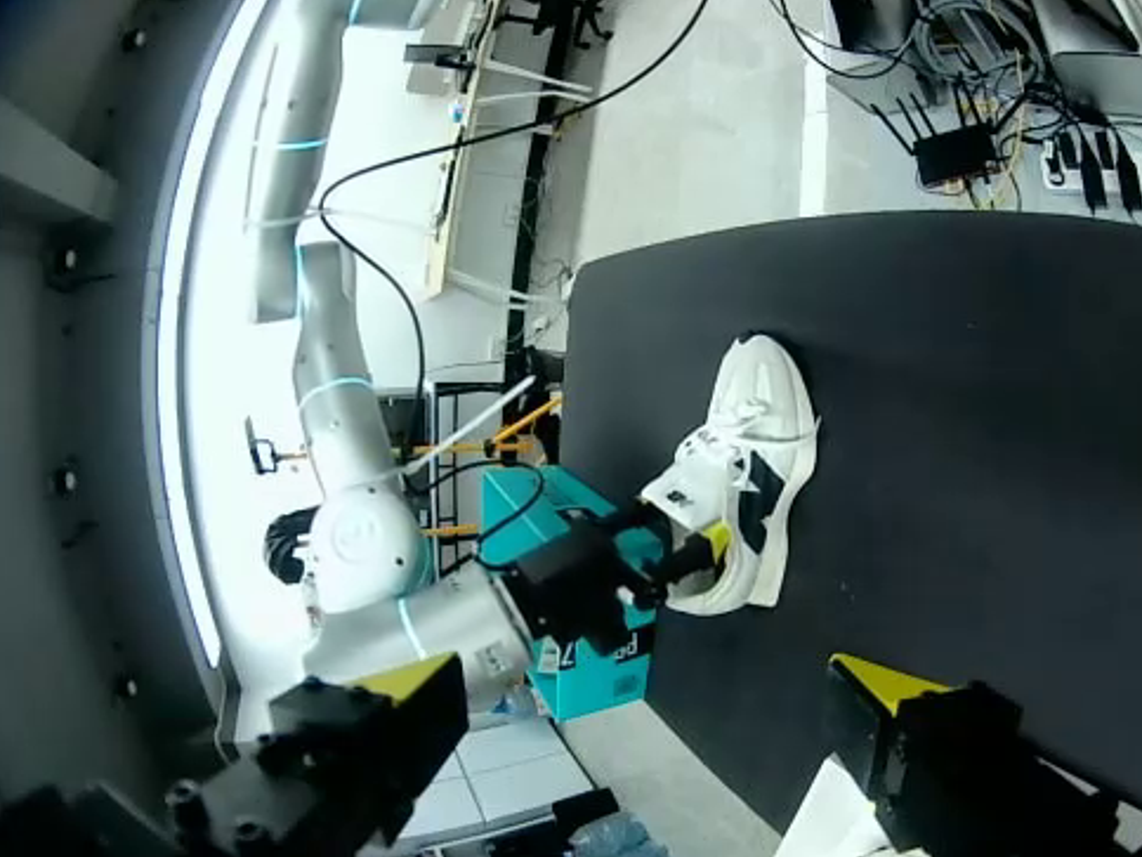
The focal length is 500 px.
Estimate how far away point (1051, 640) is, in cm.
26.2
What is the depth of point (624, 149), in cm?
215.8
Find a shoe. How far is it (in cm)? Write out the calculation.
Position in the image: (734, 478)
Edges: (691, 612), (768, 339)
Size in the image = √((768 − 691)² + (612 − 339)²) = 284 px
True size ≈ 28.1 cm
Distance from the camera = focal length × true size ÷ size in the image = 500 × 28.1 ÷ 284 = 49.5 cm
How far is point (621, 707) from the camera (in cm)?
249.3
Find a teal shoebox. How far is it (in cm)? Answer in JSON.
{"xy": [576, 678], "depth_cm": 67.9}
